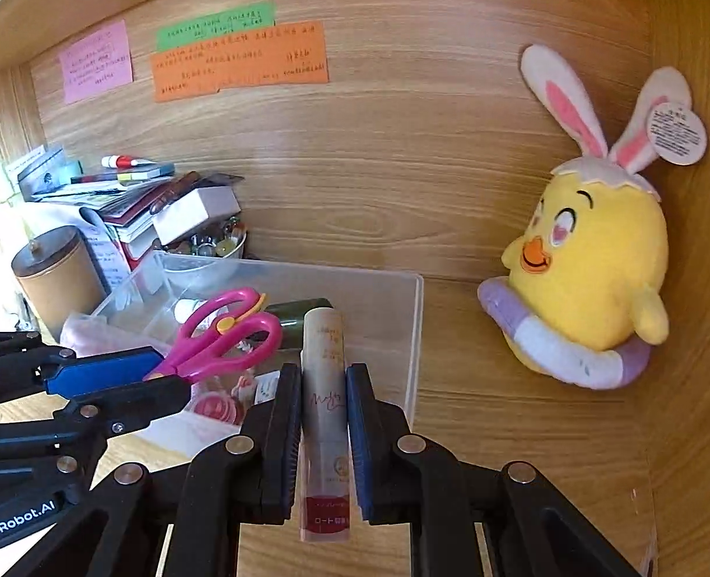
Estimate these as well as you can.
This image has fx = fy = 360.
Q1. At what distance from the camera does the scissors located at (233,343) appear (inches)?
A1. 6.4

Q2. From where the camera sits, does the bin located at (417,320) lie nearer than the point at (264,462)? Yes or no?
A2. no

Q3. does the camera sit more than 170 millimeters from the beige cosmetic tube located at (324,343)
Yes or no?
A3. no

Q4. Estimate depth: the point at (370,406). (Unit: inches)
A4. 3.8

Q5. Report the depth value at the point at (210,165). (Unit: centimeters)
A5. 37.7

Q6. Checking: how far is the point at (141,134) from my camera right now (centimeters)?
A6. 36.5

